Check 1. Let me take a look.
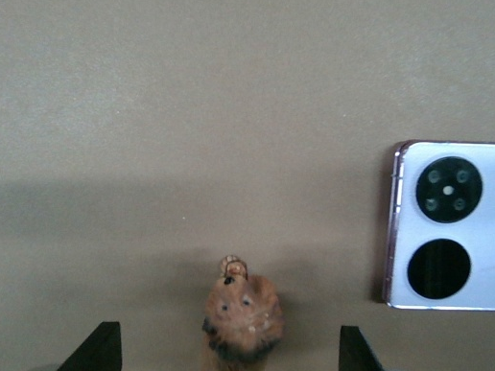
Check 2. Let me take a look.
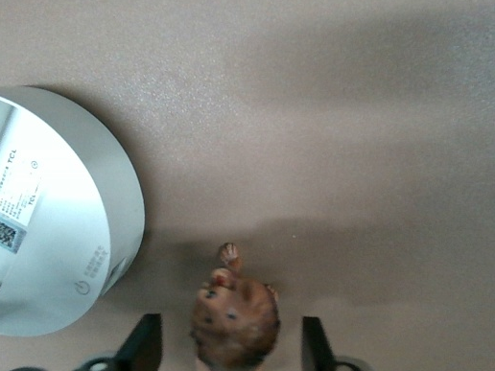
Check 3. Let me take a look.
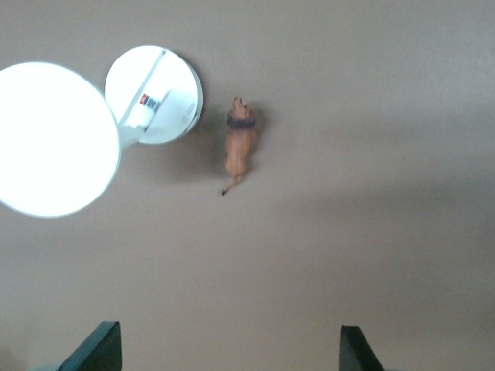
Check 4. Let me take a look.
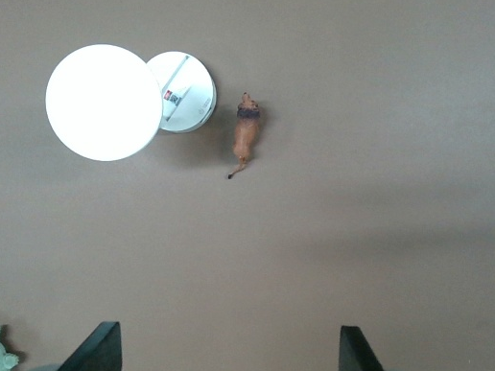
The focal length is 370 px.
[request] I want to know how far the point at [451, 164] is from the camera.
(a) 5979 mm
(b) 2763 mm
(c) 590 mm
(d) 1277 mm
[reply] c
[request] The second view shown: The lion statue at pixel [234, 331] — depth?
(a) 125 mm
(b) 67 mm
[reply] a
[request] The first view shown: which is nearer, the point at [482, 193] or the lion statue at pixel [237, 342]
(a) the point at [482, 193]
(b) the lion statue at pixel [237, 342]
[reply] b
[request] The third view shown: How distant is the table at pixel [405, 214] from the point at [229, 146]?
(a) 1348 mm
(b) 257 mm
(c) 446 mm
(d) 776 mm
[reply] b
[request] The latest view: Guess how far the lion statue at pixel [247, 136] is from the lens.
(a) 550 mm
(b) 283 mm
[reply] a
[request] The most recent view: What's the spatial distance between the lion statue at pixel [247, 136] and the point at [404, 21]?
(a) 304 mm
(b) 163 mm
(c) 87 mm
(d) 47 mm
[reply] a
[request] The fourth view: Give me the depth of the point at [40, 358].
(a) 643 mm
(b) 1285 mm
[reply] a
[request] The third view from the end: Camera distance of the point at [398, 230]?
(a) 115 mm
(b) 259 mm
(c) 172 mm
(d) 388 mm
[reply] c
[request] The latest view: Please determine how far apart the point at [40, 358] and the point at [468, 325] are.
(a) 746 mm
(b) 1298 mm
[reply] a
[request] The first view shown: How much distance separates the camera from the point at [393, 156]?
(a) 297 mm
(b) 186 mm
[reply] b
